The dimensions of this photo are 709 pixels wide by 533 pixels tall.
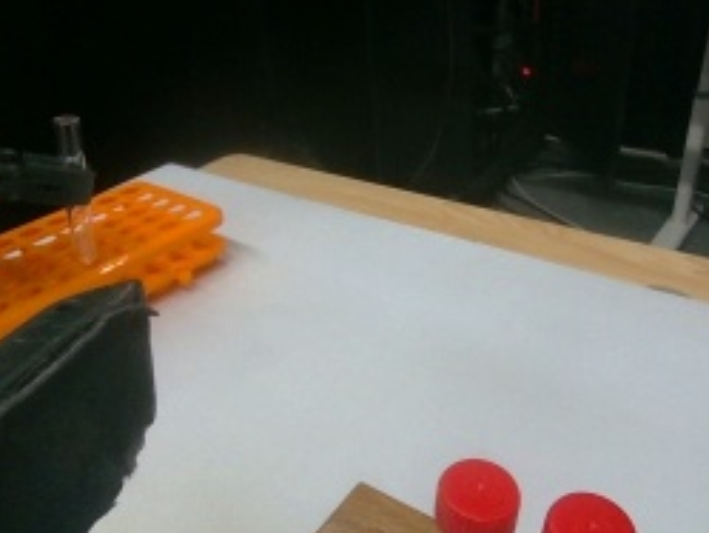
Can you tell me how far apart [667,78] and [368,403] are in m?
1.920

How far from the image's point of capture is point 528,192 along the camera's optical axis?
1963 mm

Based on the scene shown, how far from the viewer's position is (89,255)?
444 mm

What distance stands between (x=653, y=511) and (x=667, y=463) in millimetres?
33

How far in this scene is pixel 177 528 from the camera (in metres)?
0.305

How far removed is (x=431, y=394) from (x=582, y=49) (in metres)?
1.734

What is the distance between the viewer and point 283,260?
51.5cm

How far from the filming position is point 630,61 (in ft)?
5.060

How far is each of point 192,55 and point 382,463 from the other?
1399 mm

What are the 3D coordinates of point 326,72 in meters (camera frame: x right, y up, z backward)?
(-0.075, 0.528, -1.693)

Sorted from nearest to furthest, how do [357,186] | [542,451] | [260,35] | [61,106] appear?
1. [542,451]
2. [357,186]
3. [61,106]
4. [260,35]

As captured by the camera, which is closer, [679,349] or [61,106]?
[679,349]

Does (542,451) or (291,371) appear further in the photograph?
(291,371)

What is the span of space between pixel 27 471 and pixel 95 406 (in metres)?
0.013

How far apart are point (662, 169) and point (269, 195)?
1.809 meters

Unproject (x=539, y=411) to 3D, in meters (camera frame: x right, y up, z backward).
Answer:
(0.106, -0.083, -0.345)

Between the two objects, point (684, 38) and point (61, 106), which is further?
point (684, 38)

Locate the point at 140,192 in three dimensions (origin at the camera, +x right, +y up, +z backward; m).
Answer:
(-0.185, 0.064, -0.548)

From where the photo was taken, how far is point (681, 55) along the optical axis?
1.802 m

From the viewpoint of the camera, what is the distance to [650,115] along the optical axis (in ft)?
6.490

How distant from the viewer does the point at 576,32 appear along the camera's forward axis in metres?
1.825

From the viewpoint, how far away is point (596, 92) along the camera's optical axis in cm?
172.5

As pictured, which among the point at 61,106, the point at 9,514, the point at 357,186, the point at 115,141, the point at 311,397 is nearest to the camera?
the point at 9,514
